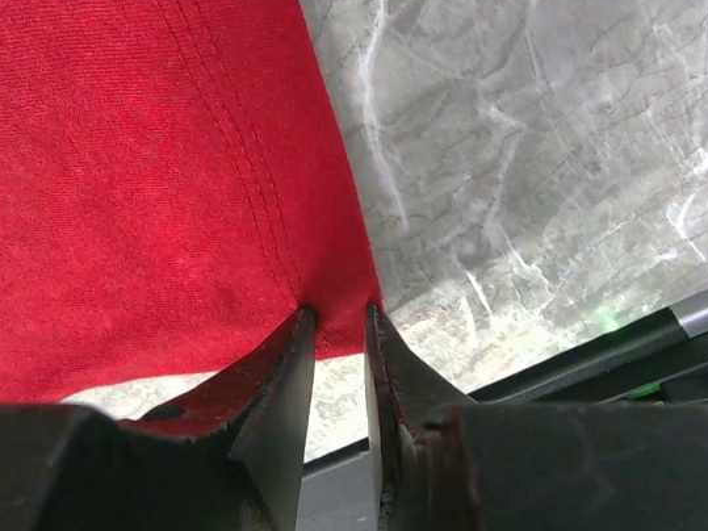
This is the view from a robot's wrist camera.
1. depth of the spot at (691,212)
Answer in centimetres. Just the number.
12.9
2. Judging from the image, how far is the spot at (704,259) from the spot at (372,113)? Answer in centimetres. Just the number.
10.3
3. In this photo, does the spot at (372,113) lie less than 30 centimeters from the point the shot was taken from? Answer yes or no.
Yes
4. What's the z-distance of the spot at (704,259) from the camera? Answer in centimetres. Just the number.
14.1
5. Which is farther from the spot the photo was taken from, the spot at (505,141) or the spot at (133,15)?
spot at (505,141)
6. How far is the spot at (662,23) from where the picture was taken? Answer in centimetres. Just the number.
9.6
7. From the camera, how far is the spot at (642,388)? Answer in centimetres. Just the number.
16.9
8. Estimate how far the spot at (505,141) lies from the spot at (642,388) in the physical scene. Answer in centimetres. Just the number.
10.7
